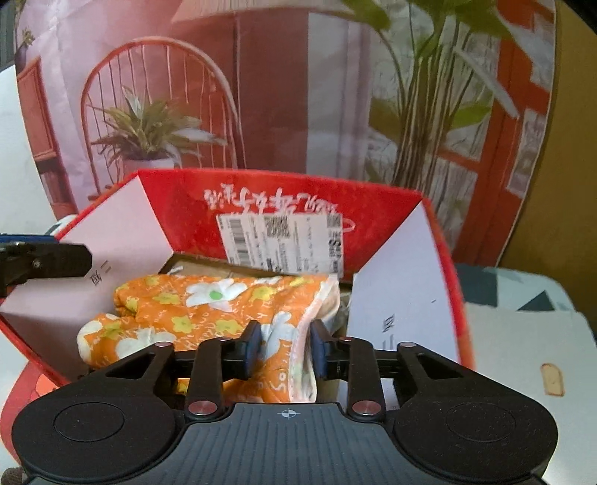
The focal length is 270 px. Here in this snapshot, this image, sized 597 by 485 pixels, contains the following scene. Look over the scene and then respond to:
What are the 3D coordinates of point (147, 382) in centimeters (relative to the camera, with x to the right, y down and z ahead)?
(-3.7, 3.3, 6.3)

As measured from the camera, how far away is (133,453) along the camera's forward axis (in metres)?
0.037

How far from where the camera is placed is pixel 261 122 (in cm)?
39.8

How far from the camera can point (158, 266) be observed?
31.0 cm

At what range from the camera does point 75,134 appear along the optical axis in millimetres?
476

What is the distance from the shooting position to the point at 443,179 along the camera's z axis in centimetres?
37.1

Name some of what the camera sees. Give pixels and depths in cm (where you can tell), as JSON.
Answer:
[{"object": "box", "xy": [179, 202], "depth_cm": 28.1}, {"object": "mitt", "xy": [209, 302]}]

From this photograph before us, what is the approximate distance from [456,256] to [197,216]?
43.3 cm

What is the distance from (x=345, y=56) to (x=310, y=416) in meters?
0.407

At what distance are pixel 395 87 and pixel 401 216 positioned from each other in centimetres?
22.2

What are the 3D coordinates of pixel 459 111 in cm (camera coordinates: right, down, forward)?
(24.9, -21.2, 29.9)

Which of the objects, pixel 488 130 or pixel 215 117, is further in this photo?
pixel 215 117

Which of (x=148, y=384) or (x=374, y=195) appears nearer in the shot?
(x=148, y=384)

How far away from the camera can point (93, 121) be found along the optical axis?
1.463 ft

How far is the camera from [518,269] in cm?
40.4

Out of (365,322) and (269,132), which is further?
(269,132)

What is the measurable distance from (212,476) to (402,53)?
431 mm

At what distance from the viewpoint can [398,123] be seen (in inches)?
13.54
